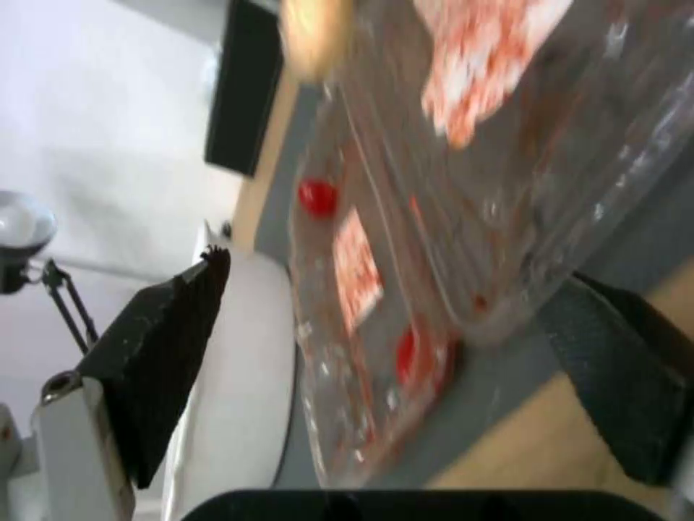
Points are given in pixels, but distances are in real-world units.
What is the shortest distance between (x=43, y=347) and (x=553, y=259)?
1287 millimetres

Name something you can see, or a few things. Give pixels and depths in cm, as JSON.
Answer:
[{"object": "tray", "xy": [463, 239], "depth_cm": 16.6}]

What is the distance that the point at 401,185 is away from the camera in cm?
21.7

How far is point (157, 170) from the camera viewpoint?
2.562 feet

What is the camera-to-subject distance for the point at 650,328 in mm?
78

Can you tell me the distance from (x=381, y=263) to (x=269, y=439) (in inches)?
6.51

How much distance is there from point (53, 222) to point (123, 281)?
26.8cm

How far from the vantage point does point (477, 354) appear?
150 millimetres

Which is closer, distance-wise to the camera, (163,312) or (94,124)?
(163,312)

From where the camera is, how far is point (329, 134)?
29.1 centimetres

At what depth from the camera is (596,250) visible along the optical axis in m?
0.114

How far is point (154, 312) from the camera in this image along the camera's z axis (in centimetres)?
8.6

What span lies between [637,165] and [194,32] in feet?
2.495

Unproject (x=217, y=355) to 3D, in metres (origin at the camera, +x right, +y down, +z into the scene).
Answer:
(-0.102, 0.058, 0.272)

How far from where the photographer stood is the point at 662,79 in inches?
4.09

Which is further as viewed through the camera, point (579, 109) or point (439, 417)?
point (439, 417)

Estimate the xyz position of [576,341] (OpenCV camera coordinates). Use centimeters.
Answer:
(6.2, 1.7, 9.4)
